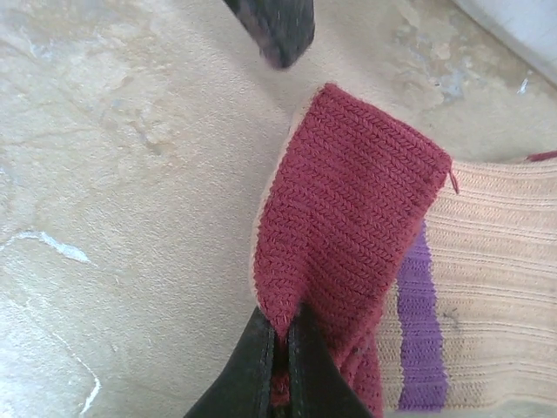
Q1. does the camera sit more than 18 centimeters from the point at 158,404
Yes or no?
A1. No.

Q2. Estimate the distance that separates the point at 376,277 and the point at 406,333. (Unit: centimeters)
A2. About 2.9 centimeters.

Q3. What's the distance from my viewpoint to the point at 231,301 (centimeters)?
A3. About 10.4 centimeters.

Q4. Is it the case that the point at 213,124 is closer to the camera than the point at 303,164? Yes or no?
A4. No.

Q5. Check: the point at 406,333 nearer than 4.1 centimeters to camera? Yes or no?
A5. No.

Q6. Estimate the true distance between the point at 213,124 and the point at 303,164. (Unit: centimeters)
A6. About 4.4 centimeters.

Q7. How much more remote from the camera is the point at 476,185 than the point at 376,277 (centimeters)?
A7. About 3.6 centimeters.

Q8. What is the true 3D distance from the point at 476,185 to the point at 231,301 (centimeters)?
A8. About 9.5 centimeters.

